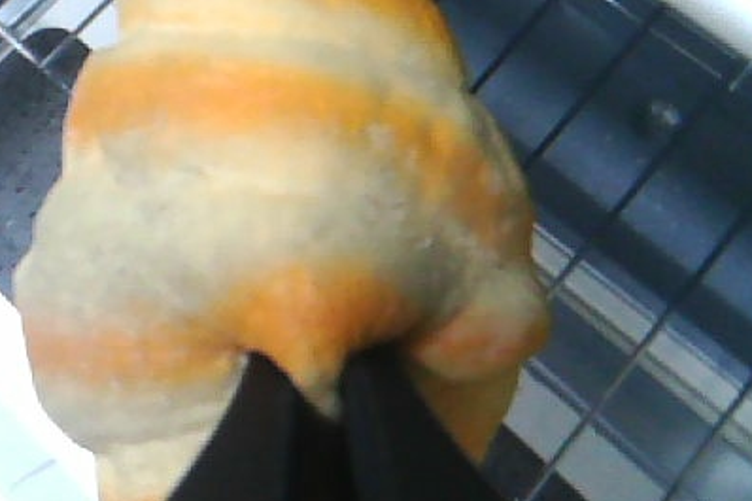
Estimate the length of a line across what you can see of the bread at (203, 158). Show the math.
Real size ≈ 5.7 cm
Edges: (46, 197), (468, 94)
Size in pixels = √((468 - 46)² + (197 - 94)²) = 434 px
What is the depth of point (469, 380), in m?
0.121
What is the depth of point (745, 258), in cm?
26.3
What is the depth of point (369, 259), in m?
0.106
